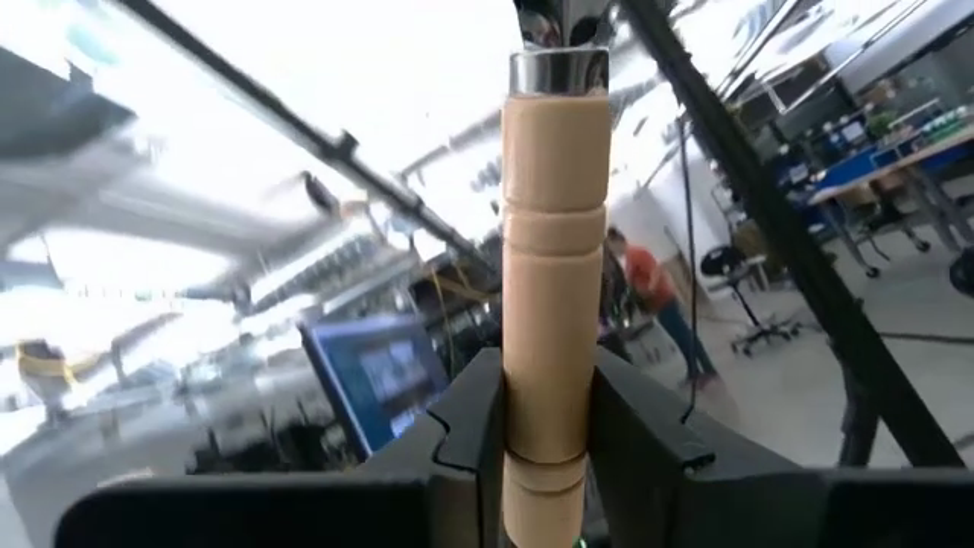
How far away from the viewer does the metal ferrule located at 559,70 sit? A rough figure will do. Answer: 3in
